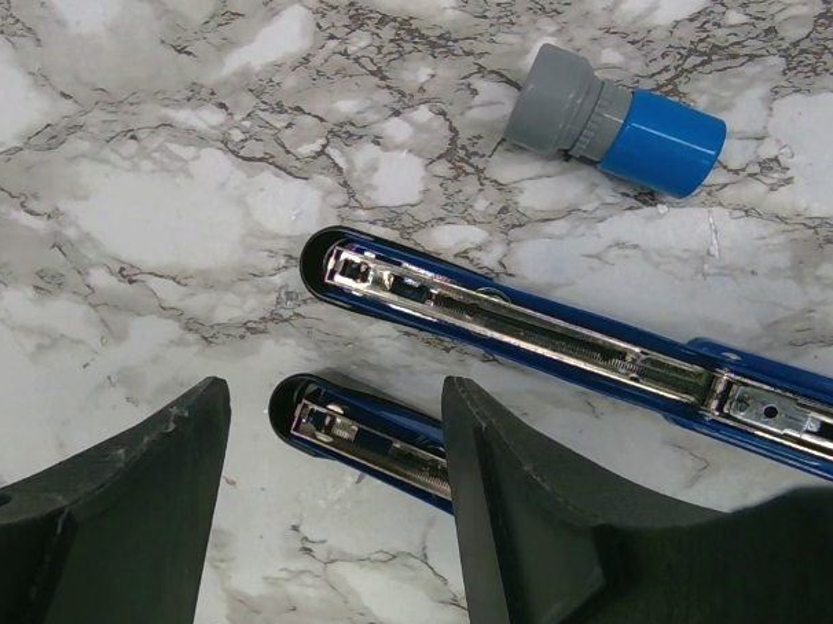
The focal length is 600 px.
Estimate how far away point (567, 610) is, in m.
0.06
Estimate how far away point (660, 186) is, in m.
0.20
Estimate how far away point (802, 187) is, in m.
0.20
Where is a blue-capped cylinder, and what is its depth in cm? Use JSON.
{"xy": [650, 139], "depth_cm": 18.6}
